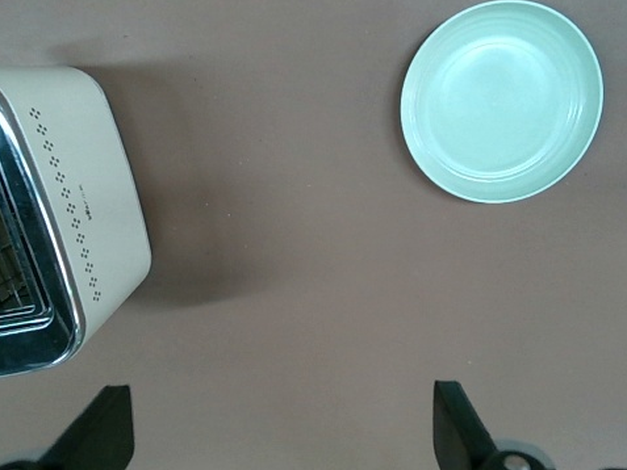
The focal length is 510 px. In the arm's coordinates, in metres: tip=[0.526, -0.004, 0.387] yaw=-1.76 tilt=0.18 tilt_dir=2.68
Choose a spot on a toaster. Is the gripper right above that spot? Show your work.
Toaster: pixel (12, 151)
Spot straight below the gripper: (326, 163)
Gap right in the image ≈ -0.224 m
Gap up in the image ≈ 0.046 m
Image right, in the arm's axes = (cos(yaw), sin(yaw)) = (cos(-1.76), sin(-1.76)) = (-0.188, -0.982)
Image up, in the arm's axes = (-sin(yaw), cos(yaw)) = (0.982, -0.188)
Move = gap right * image right + gap up * image up = -0.224 * (-0.188, -0.982) + 0.046 * (0.982, -0.188) = (0.087, 0.211) m
Target = tip + move = (0.526, -0.004) + (0.087, 0.211) = (0.613, 0.207) m
Length of the move = sqrt(0.087^2 + 0.211^2) = 0.228 m
Lined up (within 0.02 m)? 0.228 >= 0.02, so no
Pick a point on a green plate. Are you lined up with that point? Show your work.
Green plate: pixel (502, 92)
Spot straight below the gripper: (326, 163)
Gap right in the image ≈ 0.180 m
Gap up in the image ≈ 0.072 m
Image right, in the arm's axes = (cos(yaw), sin(yaw)) = (cos(-1.76), sin(-1.76)) = (-0.188, -0.982)
Image up, in the arm's axes = (-sin(yaw), cos(yaw)) = (0.982, -0.188)
Move = gap right * image right + gap up * image up = 0.180 * (-0.188, -0.982) + 0.072 * (0.982, -0.188) = (0.037, -0.190) m
Target = tip + move = (0.526, -0.004) + (0.037, -0.190) = (0.563, -0.194) m
Length of the move = sqrt(0.037^2 + (-0.190)^2) = 0.194 m
Lined up (within 0.02 m)? 0.194 >= 0.02, so no
